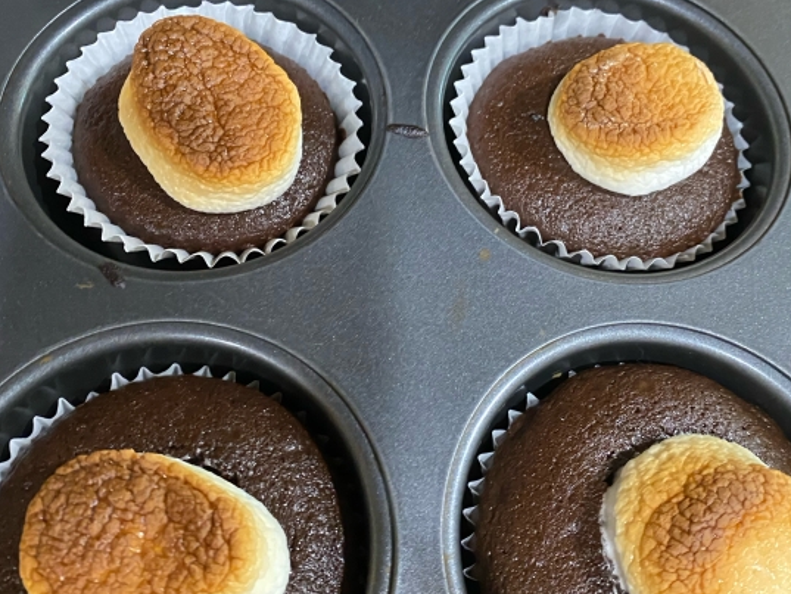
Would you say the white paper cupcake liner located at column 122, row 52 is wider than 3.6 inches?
No.

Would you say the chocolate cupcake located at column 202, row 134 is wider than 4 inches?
No.

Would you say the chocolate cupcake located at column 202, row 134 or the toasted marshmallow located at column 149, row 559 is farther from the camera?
chocolate cupcake

